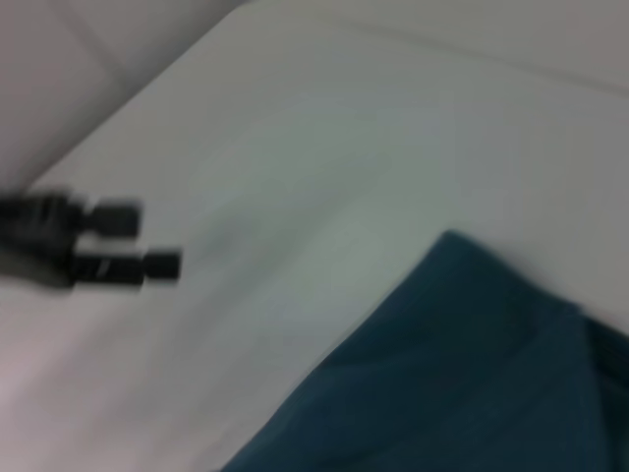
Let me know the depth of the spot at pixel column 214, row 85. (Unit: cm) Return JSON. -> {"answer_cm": 60.9}
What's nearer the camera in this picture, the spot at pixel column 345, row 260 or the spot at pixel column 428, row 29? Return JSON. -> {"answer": "spot at pixel column 345, row 260"}
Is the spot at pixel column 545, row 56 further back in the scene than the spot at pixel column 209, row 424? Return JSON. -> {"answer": true}
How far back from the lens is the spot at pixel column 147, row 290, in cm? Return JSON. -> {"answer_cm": 46.5}
